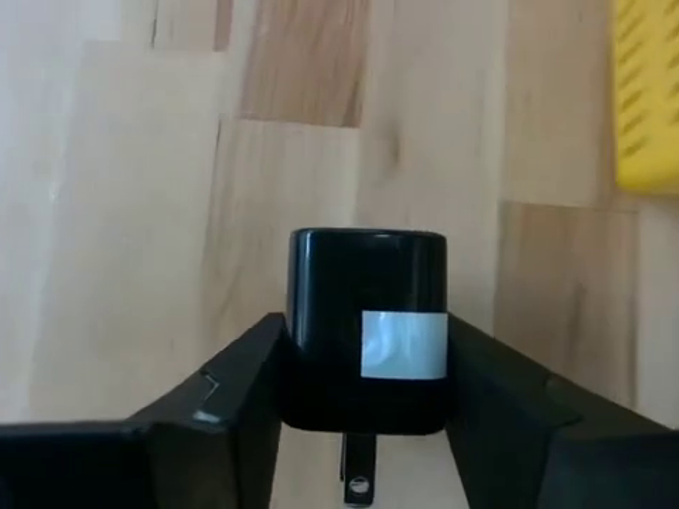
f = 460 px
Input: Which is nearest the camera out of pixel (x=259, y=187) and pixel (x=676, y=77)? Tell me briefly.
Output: From the camera's viewpoint, the closer of pixel (x=259, y=187) and pixel (x=676, y=77) is pixel (x=676, y=77).
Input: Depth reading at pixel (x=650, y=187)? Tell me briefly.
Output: Relative to the camera, pixel (x=650, y=187) sits at a depth of 13.3 cm.
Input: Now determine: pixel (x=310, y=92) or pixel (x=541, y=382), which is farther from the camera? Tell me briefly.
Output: Between pixel (x=310, y=92) and pixel (x=541, y=382), the greater distance from the camera belongs to pixel (x=310, y=92).
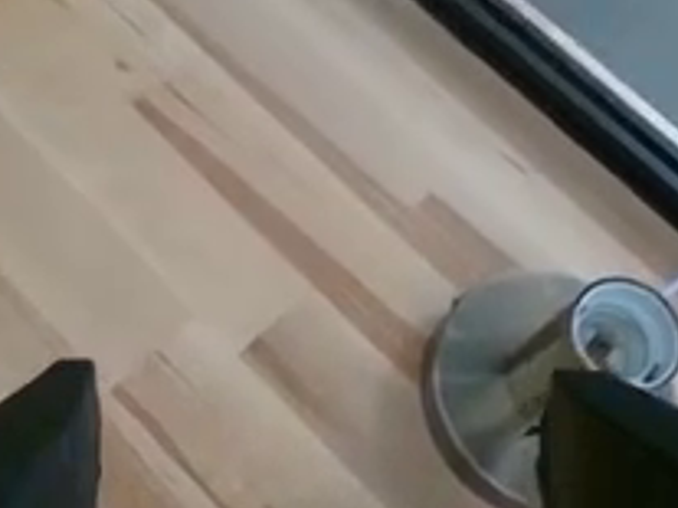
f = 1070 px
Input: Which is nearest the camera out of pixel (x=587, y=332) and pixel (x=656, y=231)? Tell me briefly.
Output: From the camera's viewpoint, the closer of pixel (x=587, y=332) and pixel (x=656, y=231) is pixel (x=587, y=332).
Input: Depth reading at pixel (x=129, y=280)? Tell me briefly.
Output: Relative to the camera, pixel (x=129, y=280) sits at a depth of 42.9 cm.
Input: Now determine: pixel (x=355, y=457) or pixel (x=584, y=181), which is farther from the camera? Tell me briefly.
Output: Between pixel (x=355, y=457) and pixel (x=584, y=181), the greater distance from the camera belongs to pixel (x=584, y=181).
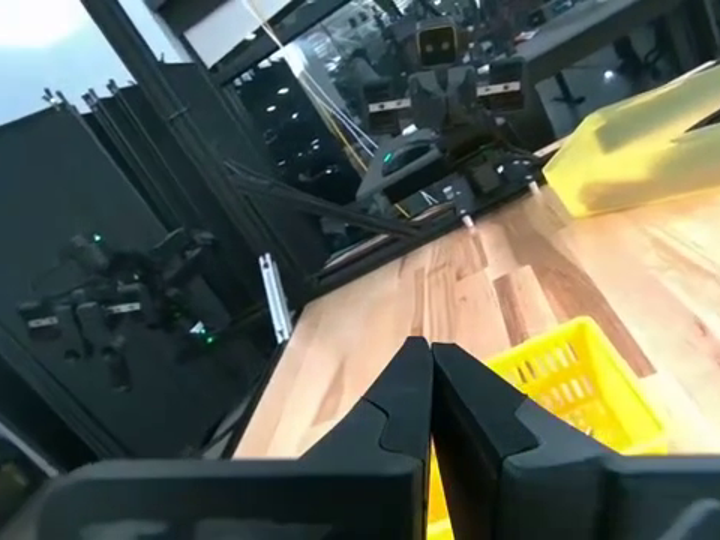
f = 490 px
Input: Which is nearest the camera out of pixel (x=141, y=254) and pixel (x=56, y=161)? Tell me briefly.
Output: From the camera's viewpoint, the closer of pixel (x=141, y=254) and pixel (x=56, y=161) is pixel (x=141, y=254).
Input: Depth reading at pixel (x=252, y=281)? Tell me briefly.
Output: Relative to the camera, pixel (x=252, y=281) sits at a depth of 92.3 cm.
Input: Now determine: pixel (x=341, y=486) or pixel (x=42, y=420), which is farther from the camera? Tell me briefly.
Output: Between pixel (x=341, y=486) and pixel (x=42, y=420), the greater distance from the camera belongs to pixel (x=42, y=420).
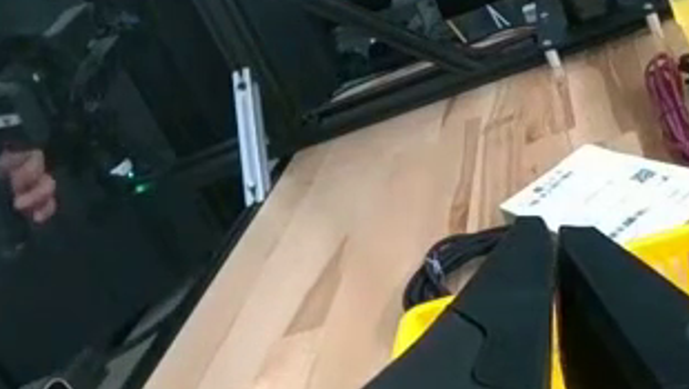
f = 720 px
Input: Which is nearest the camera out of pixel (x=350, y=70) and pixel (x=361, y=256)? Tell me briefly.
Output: From the camera's viewpoint, the closer of pixel (x=350, y=70) and pixel (x=361, y=256) is pixel (x=361, y=256).
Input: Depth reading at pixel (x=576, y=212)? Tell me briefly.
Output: Relative to the camera, pixel (x=576, y=212) sits at a depth of 44.4 cm.
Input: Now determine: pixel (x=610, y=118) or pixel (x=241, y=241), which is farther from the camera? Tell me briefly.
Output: Between pixel (x=610, y=118) and pixel (x=241, y=241), the greater distance from the camera belongs to pixel (x=241, y=241).
